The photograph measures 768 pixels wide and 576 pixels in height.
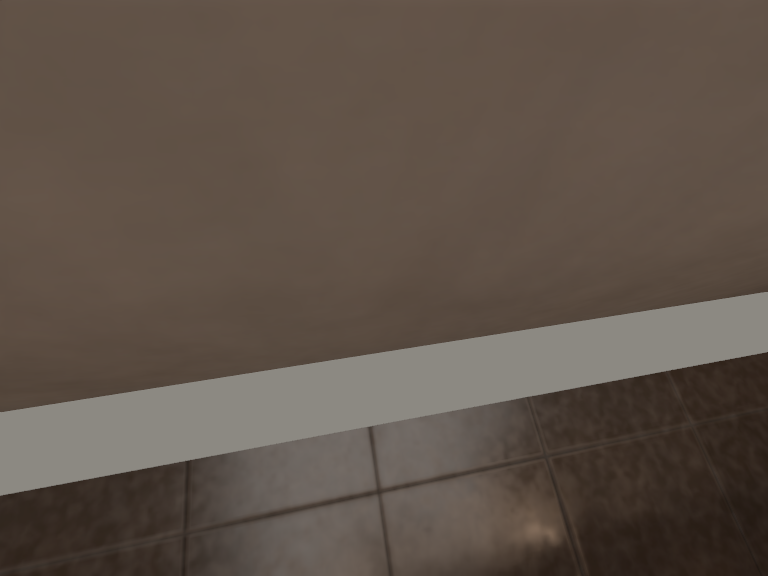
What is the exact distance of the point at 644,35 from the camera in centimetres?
22.9

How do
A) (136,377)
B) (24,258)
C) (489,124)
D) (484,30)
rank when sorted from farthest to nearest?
(136,377)
(24,258)
(489,124)
(484,30)

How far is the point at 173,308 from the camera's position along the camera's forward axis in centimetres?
52.9

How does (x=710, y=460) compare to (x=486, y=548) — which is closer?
(x=486, y=548)

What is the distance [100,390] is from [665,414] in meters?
1.976

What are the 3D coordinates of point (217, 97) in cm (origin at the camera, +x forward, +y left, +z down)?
(21.8, 11.2, -12.8)

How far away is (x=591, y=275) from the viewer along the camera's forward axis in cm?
75.9

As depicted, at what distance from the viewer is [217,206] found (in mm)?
319

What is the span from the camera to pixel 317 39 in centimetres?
19.6

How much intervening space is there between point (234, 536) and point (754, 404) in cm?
195.8

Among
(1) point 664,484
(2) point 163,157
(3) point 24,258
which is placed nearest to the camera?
(2) point 163,157

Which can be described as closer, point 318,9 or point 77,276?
point 318,9

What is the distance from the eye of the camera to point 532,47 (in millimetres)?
223

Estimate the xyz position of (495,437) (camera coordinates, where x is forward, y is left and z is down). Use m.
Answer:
(1.162, -0.398, 0.533)

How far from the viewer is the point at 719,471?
1.178 meters

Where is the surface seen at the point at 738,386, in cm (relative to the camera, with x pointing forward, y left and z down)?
(130.2, -141.6, 39.3)

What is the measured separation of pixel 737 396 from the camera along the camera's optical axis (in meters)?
1.286

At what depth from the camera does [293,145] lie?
266 mm

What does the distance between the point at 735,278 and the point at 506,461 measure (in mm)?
973

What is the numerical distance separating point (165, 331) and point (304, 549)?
0.832 meters

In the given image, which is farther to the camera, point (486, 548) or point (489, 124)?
point (486, 548)

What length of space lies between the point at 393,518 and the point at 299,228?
1.060 metres

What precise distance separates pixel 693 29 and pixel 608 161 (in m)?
0.138
